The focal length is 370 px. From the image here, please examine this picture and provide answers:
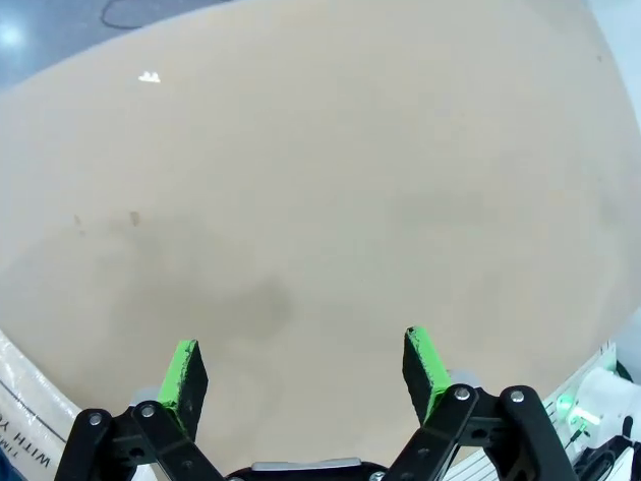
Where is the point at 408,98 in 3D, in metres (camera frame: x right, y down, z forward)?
(0.098, -0.158, 0.381)

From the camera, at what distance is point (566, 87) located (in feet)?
1.49

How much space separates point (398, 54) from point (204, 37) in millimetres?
215

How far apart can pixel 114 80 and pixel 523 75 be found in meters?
0.51

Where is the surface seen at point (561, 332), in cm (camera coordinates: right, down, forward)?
(34.1, 12.7, 43.4)

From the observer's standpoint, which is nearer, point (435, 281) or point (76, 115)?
point (76, 115)

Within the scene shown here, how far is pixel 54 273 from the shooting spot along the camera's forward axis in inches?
11.24

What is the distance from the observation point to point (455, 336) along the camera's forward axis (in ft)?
1.27

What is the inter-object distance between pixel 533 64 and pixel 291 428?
1.879ft

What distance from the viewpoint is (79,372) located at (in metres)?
0.29

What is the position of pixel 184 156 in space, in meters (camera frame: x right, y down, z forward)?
(-0.126, -0.079, 0.322)

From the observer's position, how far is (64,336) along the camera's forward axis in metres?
0.29

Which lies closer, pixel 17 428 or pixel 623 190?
pixel 17 428

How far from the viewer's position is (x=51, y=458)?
0.27 metres

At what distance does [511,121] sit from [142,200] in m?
0.44

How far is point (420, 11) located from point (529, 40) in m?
0.20

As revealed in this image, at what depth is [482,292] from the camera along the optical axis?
0.40 m

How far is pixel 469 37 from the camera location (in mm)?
407

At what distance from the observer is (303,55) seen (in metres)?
0.35

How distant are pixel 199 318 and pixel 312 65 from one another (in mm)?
276

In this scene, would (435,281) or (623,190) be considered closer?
(435,281)
